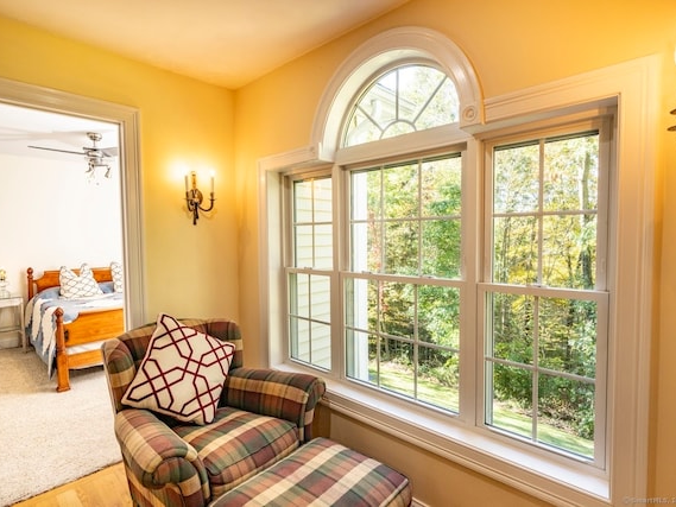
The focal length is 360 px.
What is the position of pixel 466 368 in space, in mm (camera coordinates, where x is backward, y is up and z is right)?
(-1713, -540, 600)

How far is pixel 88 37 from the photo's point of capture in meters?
2.01

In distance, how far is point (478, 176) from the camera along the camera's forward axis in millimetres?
1636

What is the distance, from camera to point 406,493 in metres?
1.50

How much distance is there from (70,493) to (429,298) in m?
2.28

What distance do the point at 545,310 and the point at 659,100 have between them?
82 cm

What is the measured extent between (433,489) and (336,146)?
1895mm

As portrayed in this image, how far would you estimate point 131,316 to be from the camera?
233 centimetres

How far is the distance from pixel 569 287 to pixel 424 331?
0.71 meters

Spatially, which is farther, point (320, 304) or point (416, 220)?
point (320, 304)

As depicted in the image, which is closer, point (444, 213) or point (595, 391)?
point (595, 391)

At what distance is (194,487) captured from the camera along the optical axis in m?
1.38

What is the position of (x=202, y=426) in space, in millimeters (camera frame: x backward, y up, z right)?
(-1814, -871, -680)

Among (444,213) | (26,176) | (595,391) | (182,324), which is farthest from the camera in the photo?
(26,176)

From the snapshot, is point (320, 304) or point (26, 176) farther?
point (26, 176)

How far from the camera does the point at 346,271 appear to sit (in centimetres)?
223

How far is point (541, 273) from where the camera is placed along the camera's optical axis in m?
1.54

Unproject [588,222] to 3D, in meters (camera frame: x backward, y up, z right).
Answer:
(-1.43, 0.12, 0.97)

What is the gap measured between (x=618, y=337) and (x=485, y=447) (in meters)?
0.71

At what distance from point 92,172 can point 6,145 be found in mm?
923

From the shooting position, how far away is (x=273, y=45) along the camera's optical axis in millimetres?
2148

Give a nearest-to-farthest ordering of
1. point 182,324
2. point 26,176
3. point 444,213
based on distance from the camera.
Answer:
point 444,213
point 182,324
point 26,176

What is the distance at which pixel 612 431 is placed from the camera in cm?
128
